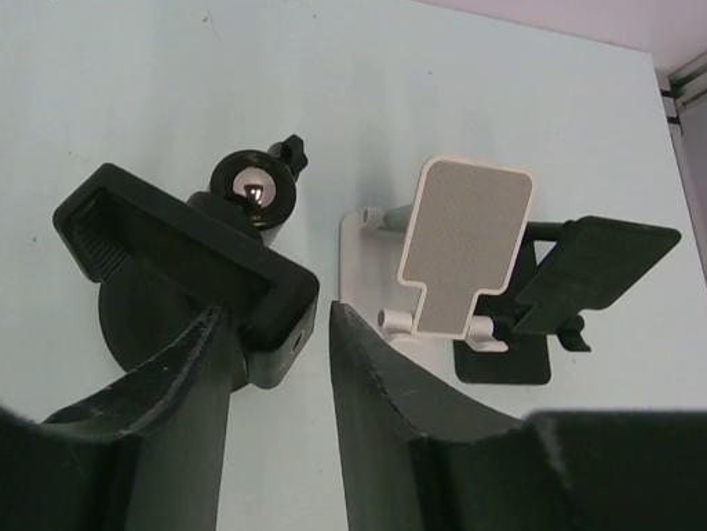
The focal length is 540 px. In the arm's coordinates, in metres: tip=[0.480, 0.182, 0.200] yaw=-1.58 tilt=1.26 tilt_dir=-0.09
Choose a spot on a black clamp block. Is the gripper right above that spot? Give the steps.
Black clamp block: at (598, 257)
Spot straight below the gripper: (280, 316)
Gap right in the image ≈ 0.193 m
Gap up in the image ≈ 0.063 m
Image right, in the arm's axes = (cos(yaw), sin(yaw)) = (cos(-1.58), sin(-1.58)) = (-0.009, -1.000)
Image up, in the arm's axes = (-sin(yaw), cos(yaw)) = (1.000, -0.009)
Move = gap right × image right + gap up × image up = 0.193 × (-0.009, -1.000) + 0.063 × (1.000, -0.009) = (0.061, -0.194) m
New position = tip + move = (0.480, 0.182) + (0.061, -0.194) = (0.541, -0.012) m
Distance to move = √(0.061² + (-0.194)²) = 0.203 m
Lined up (within 0.02 m)? 0.203 ≥ 0.02, so no
